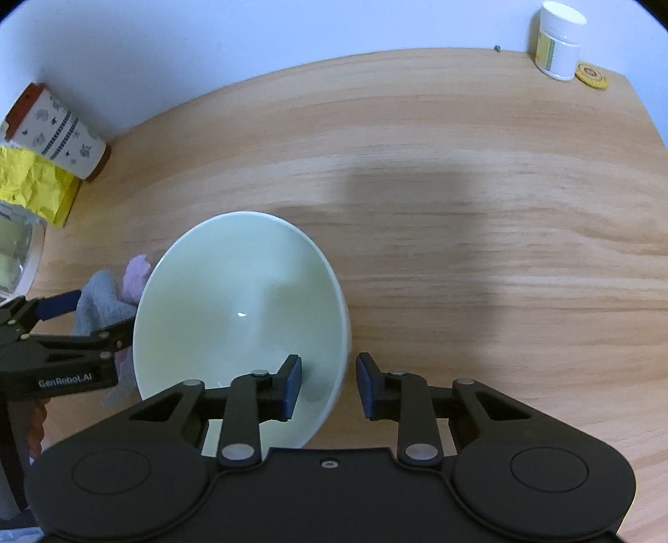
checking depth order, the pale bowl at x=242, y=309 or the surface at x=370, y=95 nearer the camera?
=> the pale bowl at x=242, y=309
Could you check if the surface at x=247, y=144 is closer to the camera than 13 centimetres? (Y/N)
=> N
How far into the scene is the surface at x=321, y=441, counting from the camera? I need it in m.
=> 0.169 metres
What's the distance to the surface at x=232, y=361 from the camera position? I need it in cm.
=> 16.5 centimetres
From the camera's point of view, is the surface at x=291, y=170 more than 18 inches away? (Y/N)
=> N
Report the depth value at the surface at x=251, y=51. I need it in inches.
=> 9.5 inches
